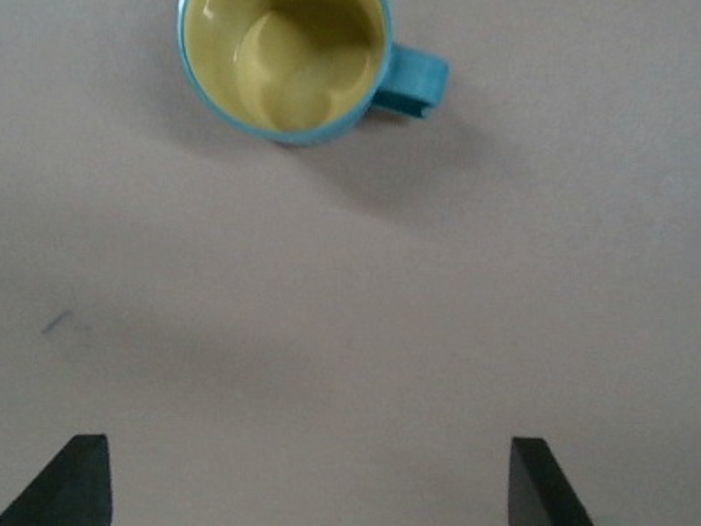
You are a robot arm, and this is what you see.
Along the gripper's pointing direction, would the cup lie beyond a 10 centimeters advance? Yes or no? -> Yes.
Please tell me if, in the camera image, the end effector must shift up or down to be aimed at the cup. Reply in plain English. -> Shift up, then it points at the cup.
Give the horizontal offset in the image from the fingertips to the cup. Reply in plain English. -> Estimate: 2.2 centimeters to the left.
